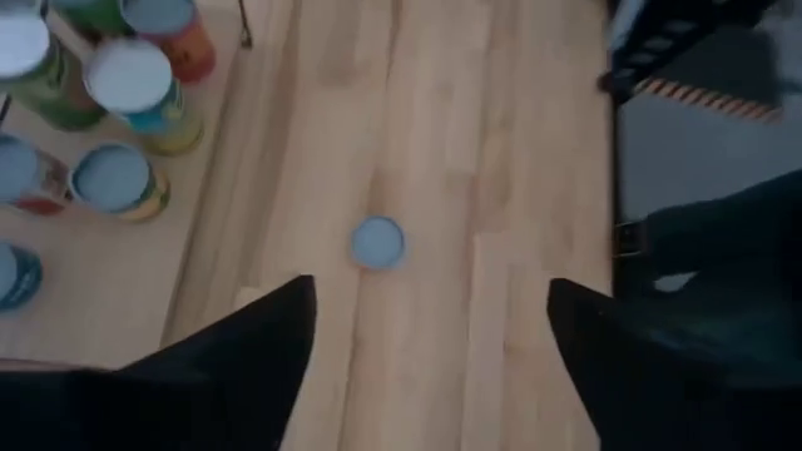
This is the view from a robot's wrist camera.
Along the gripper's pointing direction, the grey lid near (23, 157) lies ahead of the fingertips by 0.252m.
